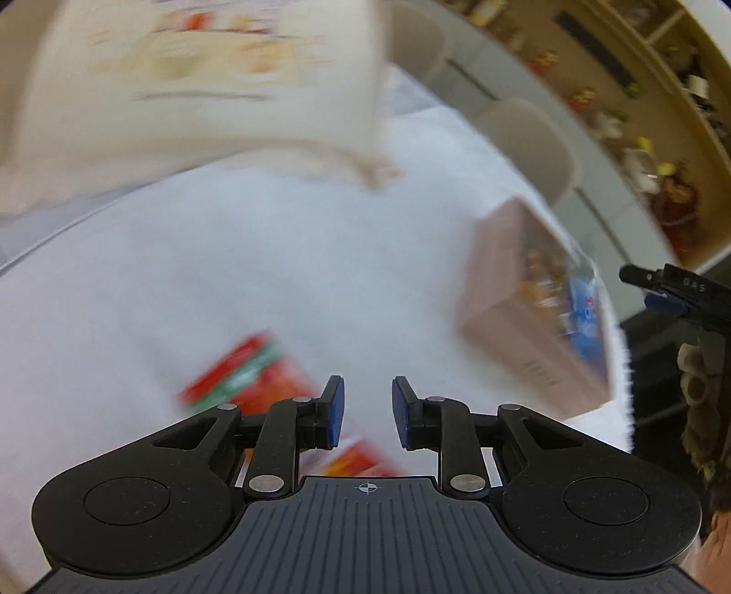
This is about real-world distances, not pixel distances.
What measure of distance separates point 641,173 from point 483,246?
1245mm

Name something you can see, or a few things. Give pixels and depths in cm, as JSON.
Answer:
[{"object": "cream printed bag", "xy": [197, 87], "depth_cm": 21.0}, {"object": "wooden snack box", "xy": [516, 329], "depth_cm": 28.4}]

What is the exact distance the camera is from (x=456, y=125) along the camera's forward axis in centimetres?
57.4

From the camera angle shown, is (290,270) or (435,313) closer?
(290,270)

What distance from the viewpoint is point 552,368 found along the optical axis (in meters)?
0.298

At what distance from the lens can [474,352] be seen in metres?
0.305

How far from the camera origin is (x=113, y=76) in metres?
0.161

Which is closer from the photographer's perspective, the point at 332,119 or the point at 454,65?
the point at 332,119

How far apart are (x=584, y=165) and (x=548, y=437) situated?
136.8 cm

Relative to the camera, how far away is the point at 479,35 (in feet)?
3.198

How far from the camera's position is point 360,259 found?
0.284 meters

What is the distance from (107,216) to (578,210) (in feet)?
4.736

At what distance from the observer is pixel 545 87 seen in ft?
3.172

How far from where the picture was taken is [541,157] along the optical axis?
90.9cm

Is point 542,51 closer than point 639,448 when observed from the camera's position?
Yes

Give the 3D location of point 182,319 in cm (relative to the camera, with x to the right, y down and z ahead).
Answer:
(-11.1, 1.1, 18.5)

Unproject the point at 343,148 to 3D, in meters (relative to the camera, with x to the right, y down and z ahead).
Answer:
(-0.023, -0.153, 0.321)

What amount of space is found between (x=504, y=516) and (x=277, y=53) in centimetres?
32.8
